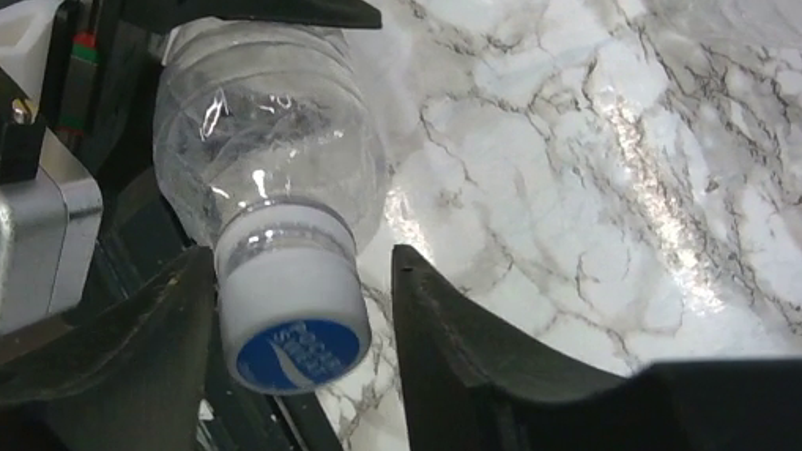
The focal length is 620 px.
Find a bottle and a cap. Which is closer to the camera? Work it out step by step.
Bottle: pixel (268, 149), depth ≈ 14.6 cm
Cap: pixel (297, 331), depth ≈ 11.5 cm
Depths: 11.5 < 14.6
Answer: cap
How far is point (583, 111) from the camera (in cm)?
34.0
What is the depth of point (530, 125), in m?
0.350
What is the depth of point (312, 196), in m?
0.140
